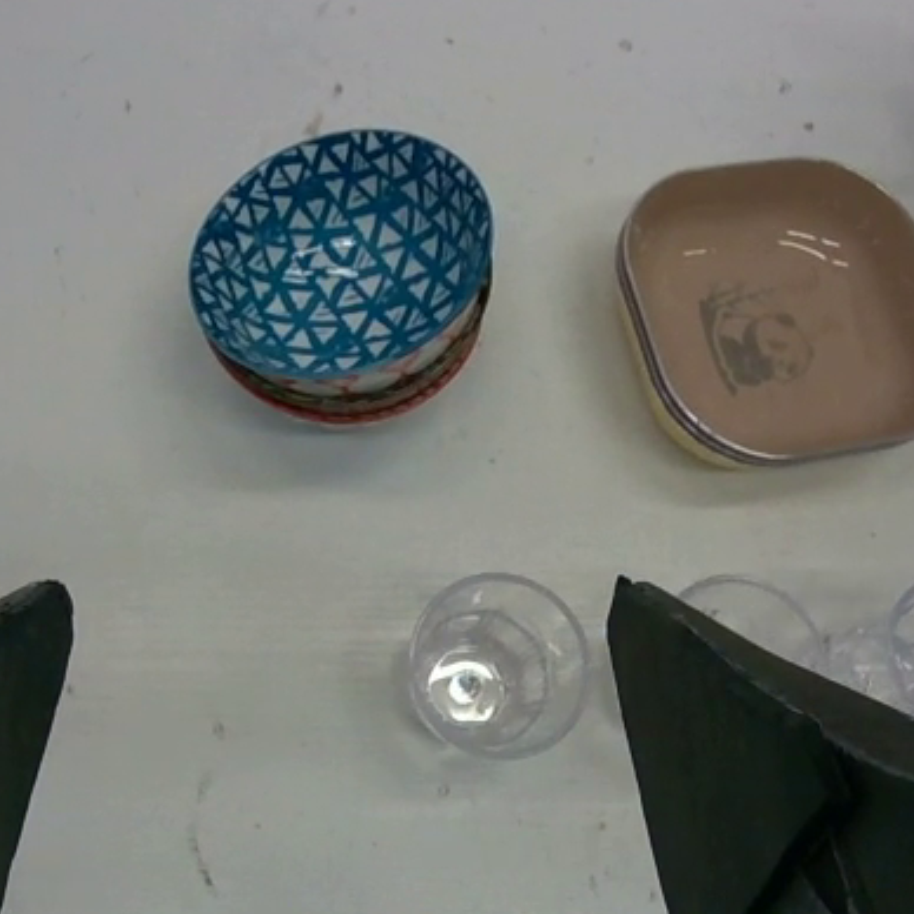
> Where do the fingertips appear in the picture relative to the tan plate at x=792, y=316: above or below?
Below.
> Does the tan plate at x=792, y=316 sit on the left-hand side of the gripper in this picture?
No.
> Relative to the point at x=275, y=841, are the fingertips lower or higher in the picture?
Higher.
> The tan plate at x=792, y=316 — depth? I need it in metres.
Roughly 0.438 metres.
